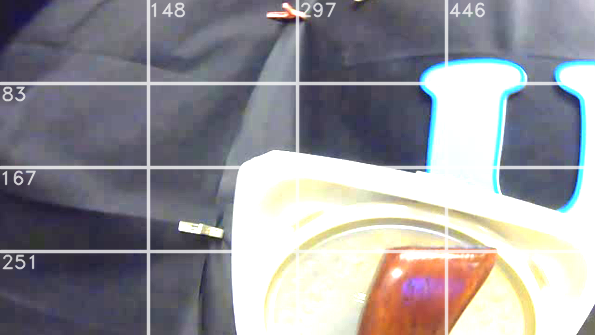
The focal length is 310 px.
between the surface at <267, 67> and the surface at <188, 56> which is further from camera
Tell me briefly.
That's the surface at <267, 67>.
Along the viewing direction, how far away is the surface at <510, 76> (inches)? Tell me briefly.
Close to 12.3 in.
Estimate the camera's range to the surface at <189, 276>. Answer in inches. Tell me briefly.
Roughly 29.6 in.
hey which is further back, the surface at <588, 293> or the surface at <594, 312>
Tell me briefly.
My answer is the surface at <594, 312>.
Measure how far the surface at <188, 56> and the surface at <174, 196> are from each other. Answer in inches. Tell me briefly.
16.0 in
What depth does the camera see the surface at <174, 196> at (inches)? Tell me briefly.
It's about 29.4 in away.
